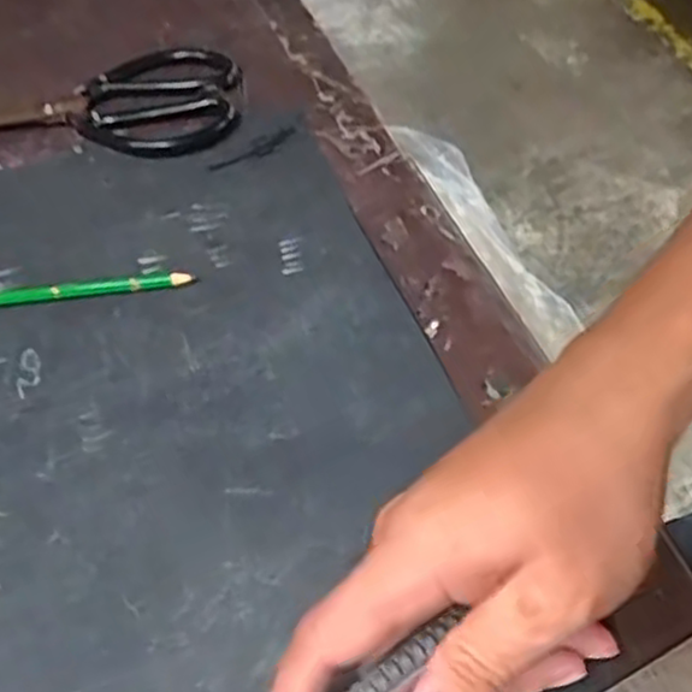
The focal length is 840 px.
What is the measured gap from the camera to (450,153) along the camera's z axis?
1.559 m

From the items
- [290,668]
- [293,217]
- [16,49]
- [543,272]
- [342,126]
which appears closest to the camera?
[290,668]

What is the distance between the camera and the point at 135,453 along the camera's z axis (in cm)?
38.0

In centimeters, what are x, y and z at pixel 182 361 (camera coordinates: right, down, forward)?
(-8.2, 0.8, 41.5)

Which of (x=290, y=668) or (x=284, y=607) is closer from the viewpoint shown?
(x=290, y=668)

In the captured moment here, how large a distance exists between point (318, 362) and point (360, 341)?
0.024 m

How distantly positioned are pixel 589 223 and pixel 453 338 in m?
1.423

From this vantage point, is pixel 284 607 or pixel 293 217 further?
pixel 293 217

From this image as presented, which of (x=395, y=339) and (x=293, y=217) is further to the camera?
(x=293, y=217)

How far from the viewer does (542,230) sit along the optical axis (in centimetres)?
172.8

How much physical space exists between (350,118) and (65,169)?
19.0cm

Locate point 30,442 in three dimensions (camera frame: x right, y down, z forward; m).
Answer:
(-0.149, 0.045, 0.385)

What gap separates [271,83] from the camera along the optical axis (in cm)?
60.2

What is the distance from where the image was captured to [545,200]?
70.92 inches

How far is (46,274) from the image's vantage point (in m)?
0.478

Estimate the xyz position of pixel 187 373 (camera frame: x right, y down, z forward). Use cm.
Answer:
(-7.8, 1.4, 41.0)

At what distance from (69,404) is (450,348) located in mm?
190

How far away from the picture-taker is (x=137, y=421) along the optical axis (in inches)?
15.41

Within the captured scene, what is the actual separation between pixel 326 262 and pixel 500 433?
0.209 m

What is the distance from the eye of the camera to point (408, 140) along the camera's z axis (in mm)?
1514

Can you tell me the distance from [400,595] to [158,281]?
256mm

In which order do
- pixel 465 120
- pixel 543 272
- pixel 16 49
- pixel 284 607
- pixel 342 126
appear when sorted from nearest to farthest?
pixel 284 607 → pixel 342 126 → pixel 16 49 → pixel 543 272 → pixel 465 120

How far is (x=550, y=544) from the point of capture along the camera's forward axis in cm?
24.9
